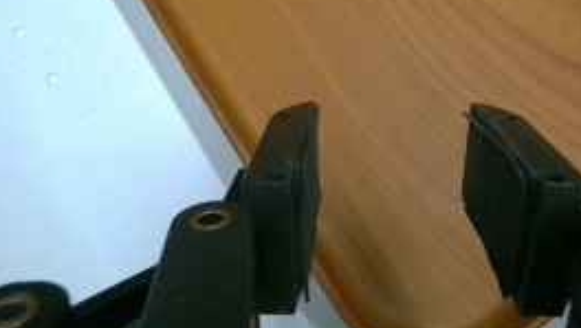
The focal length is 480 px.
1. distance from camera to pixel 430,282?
13.7 cm
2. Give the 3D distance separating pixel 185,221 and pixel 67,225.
8.9 cm
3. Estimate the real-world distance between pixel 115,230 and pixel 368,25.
10.3 cm
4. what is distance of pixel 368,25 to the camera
16.2 cm
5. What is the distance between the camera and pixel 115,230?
14.7 cm
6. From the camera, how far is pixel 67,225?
14.8 cm
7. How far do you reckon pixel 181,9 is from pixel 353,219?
9.2 cm
